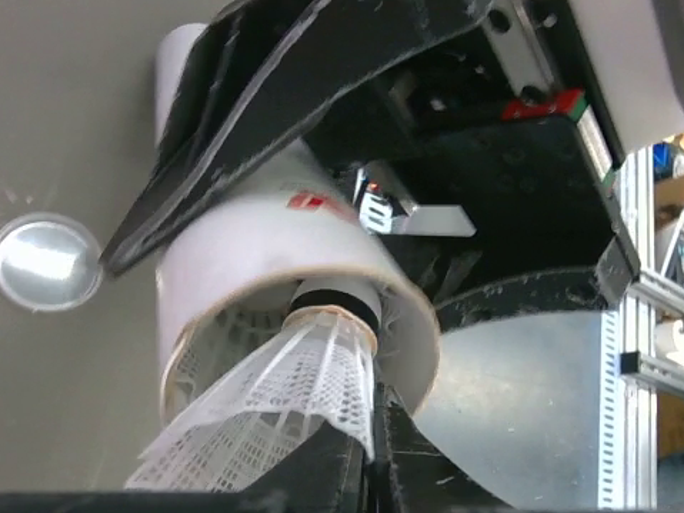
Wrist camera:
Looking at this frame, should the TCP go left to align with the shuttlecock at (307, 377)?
yes
